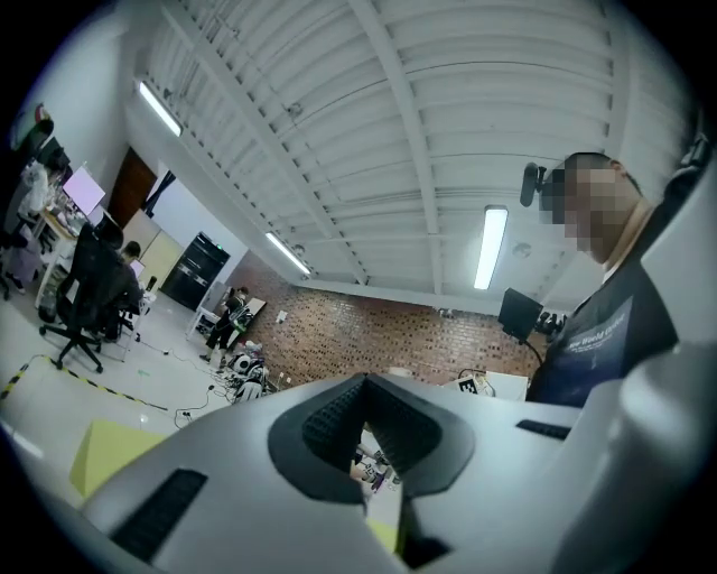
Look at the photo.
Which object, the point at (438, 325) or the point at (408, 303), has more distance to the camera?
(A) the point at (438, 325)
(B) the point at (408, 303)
(B) the point at (408, 303)
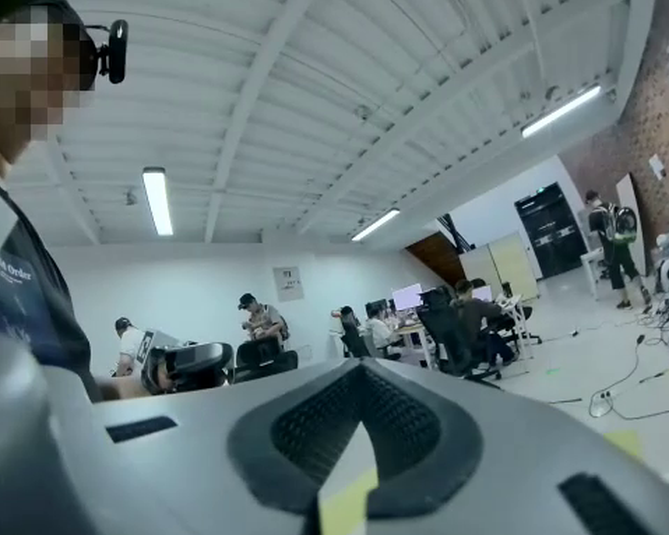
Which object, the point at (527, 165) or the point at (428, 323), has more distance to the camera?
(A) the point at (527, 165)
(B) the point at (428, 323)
(A) the point at (527, 165)
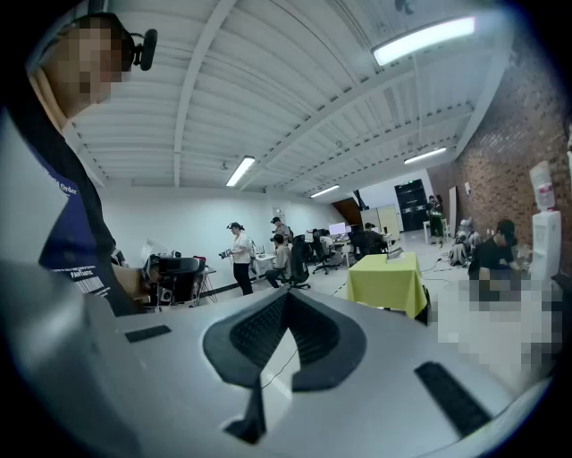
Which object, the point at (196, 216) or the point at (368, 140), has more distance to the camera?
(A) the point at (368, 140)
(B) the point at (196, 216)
(B) the point at (196, 216)
